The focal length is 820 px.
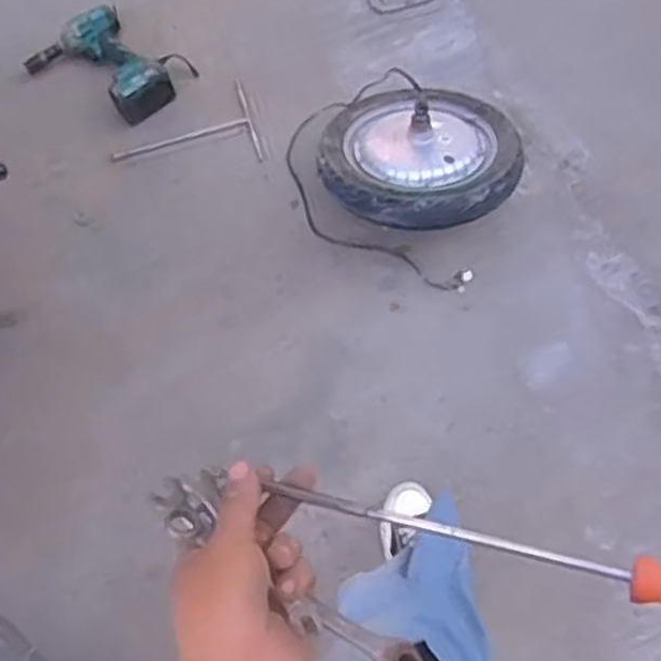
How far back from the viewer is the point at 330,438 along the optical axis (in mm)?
1489

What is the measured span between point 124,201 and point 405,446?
0.694 metres

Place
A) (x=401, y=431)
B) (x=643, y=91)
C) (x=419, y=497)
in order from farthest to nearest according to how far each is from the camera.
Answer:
(x=643, y=91)
(x=401, y=431)
(x=419, y=497)

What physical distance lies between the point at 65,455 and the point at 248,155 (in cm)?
64.7

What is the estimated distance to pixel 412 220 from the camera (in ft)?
4.425

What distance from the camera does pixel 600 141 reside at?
66.15 inches

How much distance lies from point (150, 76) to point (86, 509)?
31.35 inches

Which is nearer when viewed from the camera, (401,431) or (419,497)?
(419,497)

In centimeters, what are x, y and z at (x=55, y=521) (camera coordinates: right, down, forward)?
(-45.5, 31.5, 135.6)

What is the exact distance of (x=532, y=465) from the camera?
1.529m

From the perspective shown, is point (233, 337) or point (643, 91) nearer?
point (233, 337)

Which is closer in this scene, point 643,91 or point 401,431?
point 401,431

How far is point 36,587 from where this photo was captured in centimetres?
132.4

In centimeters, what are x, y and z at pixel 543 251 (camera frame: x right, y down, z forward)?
(40.0, -14.9, 155.2)

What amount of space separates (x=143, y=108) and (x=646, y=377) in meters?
1.060

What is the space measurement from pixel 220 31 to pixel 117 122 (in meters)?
0.297

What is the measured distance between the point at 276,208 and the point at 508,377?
1.767 feet

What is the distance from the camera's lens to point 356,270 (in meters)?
1.544

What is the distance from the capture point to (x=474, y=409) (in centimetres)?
151.4

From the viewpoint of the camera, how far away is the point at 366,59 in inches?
65.29

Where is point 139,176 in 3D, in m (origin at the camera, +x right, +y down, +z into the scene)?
(-0.361, -0.292, 1.556)

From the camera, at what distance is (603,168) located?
166.6cm

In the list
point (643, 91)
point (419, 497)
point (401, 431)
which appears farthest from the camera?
point (643, 91)
